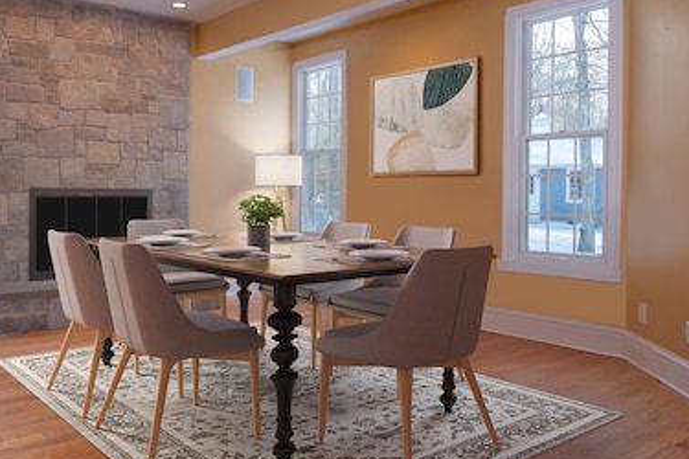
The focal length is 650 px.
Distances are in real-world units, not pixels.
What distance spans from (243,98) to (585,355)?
391 centimetres

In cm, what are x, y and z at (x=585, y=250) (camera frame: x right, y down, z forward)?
(164, 14, 470)

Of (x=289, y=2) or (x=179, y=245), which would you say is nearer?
(x=179, y=245)

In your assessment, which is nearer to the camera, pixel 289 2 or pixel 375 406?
pixel 375 406

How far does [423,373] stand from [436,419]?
79 centimetres

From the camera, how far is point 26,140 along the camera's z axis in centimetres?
500

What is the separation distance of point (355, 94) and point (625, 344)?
315cm

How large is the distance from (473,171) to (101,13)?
3.41 meters

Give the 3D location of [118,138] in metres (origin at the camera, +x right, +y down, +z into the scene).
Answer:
(-2.00, -0.80, 5.52)

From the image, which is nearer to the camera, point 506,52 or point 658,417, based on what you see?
point 658,417

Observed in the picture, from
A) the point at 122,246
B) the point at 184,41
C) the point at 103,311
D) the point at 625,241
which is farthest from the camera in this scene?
the point at 184,41

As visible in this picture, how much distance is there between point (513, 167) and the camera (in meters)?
4.99

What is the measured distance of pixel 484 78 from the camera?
510 cm

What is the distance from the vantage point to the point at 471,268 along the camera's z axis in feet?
8.11

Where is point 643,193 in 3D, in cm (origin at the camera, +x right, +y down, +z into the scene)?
(180, -23, 414)

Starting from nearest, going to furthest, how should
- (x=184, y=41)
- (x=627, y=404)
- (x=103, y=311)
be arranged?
(x=103, y=311) → (x=627, y=404) → (x=184, y=41)

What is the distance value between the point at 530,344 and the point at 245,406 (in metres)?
2.40

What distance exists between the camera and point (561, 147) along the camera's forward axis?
4765mm

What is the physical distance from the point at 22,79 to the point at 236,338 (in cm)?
357

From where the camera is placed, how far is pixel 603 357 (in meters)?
4.43

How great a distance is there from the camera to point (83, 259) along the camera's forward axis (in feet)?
9.29

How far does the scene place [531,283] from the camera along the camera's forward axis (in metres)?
4.94

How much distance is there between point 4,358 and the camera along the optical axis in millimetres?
3903
